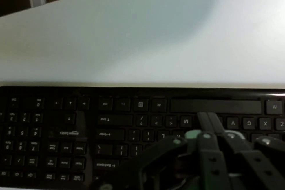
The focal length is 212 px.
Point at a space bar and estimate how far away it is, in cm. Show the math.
Pixel: (215, 106)
Edges: (171, 105), (261, 107)
Size in the image = sqrt((261 - 171)^2 + (107 - 105)^2) = 90 px
Actual size ≈ 11.0 cm
Distance from the camera = focal length * actual size / size in the image = 212 * 11.0 / 90 = 25.9 cm
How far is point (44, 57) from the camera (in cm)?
31.7
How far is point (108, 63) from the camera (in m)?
0.305
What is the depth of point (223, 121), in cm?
26.3
